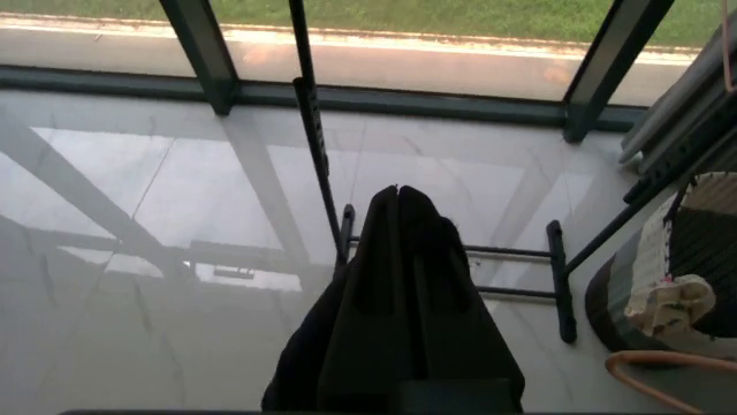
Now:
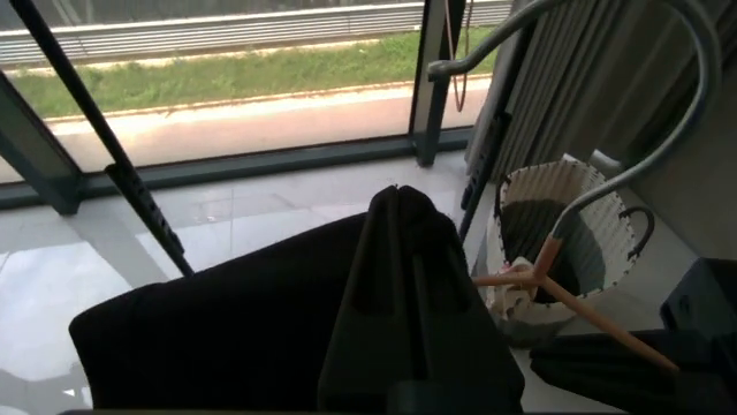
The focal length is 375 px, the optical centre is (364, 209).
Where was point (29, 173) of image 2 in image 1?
[201, 71]
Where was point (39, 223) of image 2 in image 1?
[200, 117]
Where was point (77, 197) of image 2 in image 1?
[231, 101]
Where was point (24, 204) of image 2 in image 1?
[191, 98]
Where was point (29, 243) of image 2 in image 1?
[187, 134]
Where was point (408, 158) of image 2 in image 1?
[553, 129]
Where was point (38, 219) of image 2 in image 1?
[199, 114]
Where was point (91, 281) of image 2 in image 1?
[231, 180]
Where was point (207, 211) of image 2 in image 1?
[339, 139]
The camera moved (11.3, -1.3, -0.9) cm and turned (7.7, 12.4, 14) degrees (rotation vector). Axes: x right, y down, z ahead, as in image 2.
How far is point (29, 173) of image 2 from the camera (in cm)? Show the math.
In image 1: (201, 71)
Lens distortion: small
Corrected for the turn = (201, 71) rotated by (-7.7, -12.4, -14) degrees = (74, 168)
Disparity in x = 74 - 29 = 45 px
Pixels from centre = 74 - 364 = -290 px
Depth = (focal length · move right - pixels from centre · move ahead) / disparity = (375 · 11.3 - (-290) · (-0.9)) / 45 = (4237.5 - 261) / 45 = 3976.5 / 45 = 88.4 cm
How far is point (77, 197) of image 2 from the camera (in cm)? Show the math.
In image 1: (231, 101)
Lens distortion: small
Corrected for the turn = (231, 101) rotated by (-7.7, -12.4, -14) degrees = (117, 193)
Disparity in x = 117 - 77 = 40 px
Pixels from centre = 117 - 364 = -247 px
Depth = (focal length · move right - pixels from centre · move ahead) / disparity = (375 · 11.3 - (-247) · (-0.9)) / 40 = (4237.5 - 222.3) / 40 = 4015.2 / 40 = 100.4 cm
